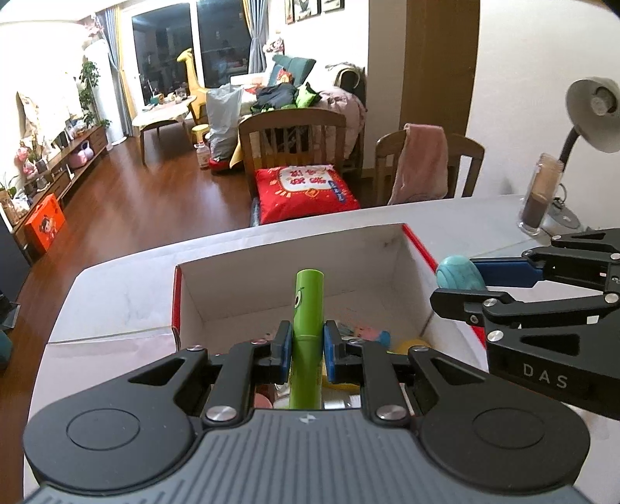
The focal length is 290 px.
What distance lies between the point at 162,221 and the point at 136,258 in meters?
1.590

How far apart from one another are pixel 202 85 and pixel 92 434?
4.672 m

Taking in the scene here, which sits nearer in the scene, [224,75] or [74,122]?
[74,122]

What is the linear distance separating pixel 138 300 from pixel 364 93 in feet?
6.210

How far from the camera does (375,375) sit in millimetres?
77

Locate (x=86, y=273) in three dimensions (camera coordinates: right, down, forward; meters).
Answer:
(-0.418, 0.028, 0.435)

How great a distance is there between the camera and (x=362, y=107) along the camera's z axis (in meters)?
1.633

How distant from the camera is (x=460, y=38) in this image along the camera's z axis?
1506 millimetres

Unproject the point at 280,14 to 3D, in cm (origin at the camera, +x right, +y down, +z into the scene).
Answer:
(-37.0, -342.6, 299.2)

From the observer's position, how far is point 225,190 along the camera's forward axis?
2115 mm

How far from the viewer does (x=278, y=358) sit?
4.10 inches

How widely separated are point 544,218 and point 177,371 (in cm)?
68.2

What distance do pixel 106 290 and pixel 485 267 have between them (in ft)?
1.695

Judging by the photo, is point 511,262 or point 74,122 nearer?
point 511,262

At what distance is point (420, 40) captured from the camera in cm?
148.3

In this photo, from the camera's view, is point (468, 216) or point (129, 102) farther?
point (129, 102)

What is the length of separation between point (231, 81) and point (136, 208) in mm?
2622

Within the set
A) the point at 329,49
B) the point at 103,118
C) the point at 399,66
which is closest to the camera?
the point at 399,66

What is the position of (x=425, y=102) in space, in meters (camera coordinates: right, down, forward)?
(0.896, -1.179, 1.835)

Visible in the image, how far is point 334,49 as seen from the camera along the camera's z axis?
6.386 feet

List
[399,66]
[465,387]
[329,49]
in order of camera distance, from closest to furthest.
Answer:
1. [465,387]
2. [399,66]
3. [329,49]

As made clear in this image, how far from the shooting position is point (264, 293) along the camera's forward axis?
35.2cm

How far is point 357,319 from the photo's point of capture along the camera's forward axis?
35.8 cm
